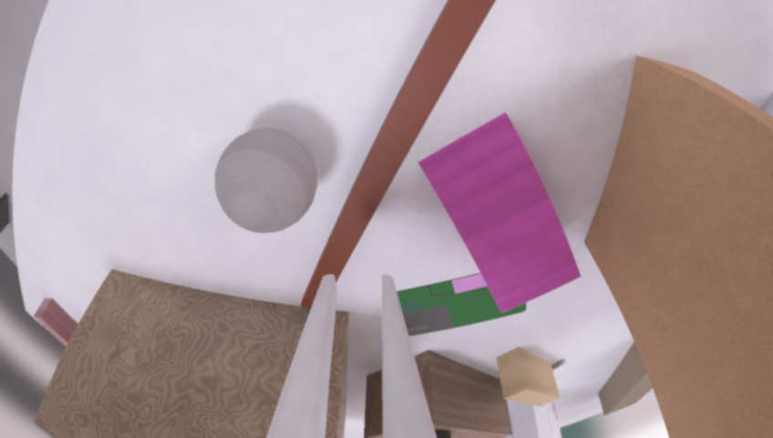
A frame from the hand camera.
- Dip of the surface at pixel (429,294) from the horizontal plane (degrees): 0°
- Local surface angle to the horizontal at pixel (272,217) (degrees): 24°
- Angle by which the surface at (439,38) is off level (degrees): 0°
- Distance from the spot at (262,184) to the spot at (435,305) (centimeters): 13.7 cm
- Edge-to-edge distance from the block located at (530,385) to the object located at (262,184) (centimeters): 21.1 cm
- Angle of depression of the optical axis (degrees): 51°
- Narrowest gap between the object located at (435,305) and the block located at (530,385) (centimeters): 5.7 cm
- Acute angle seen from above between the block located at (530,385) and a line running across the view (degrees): 41°
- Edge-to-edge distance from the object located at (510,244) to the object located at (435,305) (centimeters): 0.8 cm
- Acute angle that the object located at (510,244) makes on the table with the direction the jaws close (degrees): 54°
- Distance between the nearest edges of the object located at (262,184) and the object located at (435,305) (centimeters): 8.4 cm
